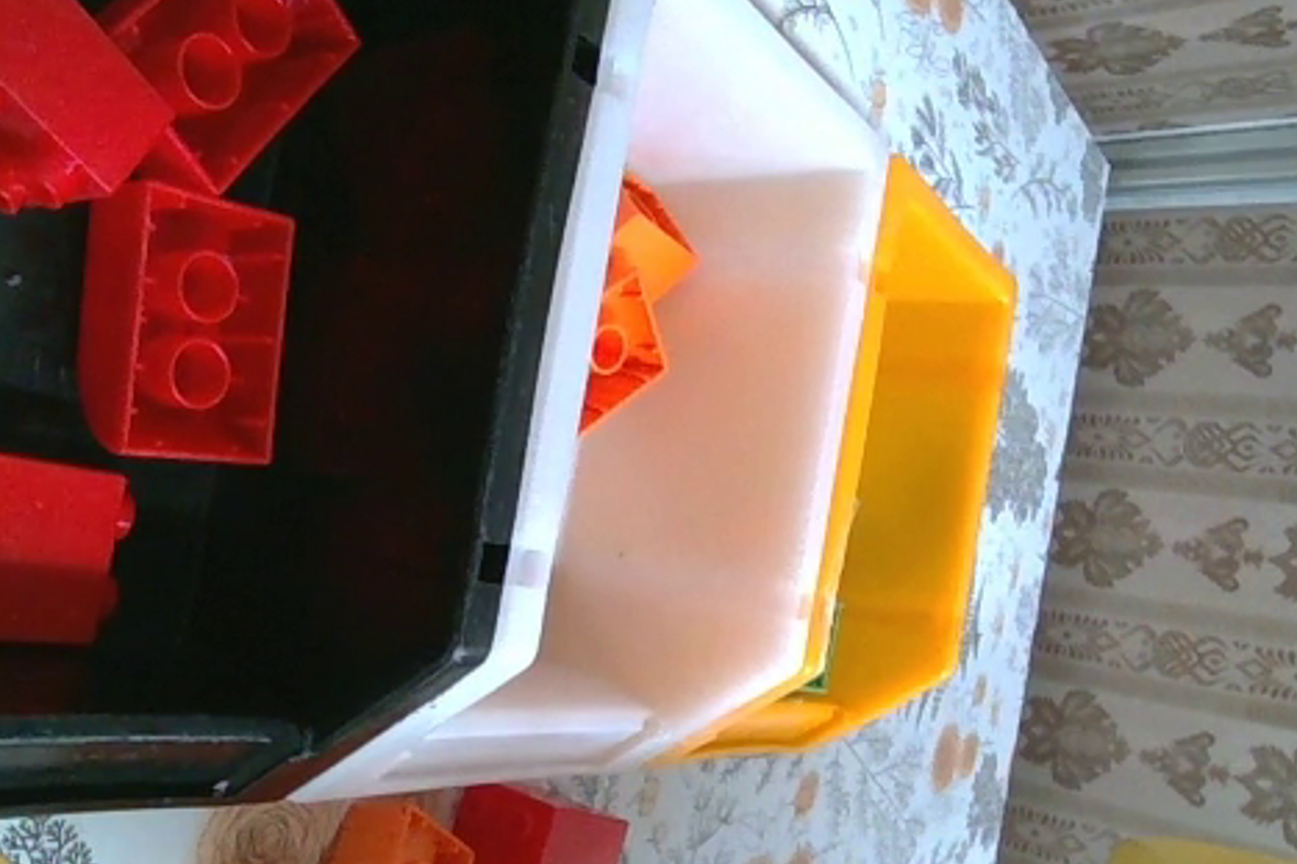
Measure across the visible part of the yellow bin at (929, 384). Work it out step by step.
True size ≈ 18.0 cm
Edges: (805, 749), (980, 248)
Size in the image = √((980 - 805)² + (749 - 248)²) = 531 px
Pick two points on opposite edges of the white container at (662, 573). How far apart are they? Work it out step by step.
True size ≈ 18.3 cm
Edges: (530, 777), (802, 57)
Size in the image = √((802 - 530)² + (777 - 57)²) = 770 px
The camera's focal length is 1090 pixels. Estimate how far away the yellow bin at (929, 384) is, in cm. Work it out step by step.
Distance = focal length × true size / size in the image = 1090 × 18.0 / 531 = 36.9 cm
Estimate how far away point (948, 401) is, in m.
0.38
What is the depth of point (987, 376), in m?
0.37
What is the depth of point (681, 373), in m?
0.30
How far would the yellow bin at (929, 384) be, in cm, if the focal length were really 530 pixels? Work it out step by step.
Distance = focal length × true size / size in the image = 530 × 18.0 / 531 = 18.0 cm
